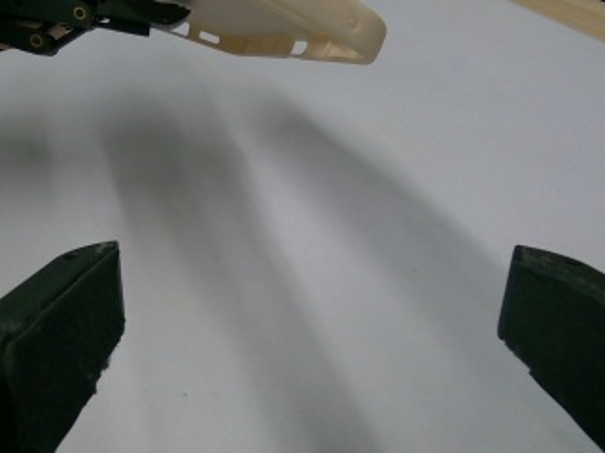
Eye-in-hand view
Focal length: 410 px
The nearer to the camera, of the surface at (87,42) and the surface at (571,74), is the surface at (571,74).
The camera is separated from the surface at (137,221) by twenty-five centimetres.
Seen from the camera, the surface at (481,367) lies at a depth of eighteen centimetres.
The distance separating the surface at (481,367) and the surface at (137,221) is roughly twenty centimetres.
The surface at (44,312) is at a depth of six centimetres.
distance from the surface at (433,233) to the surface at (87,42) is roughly thirty-nine centimetres
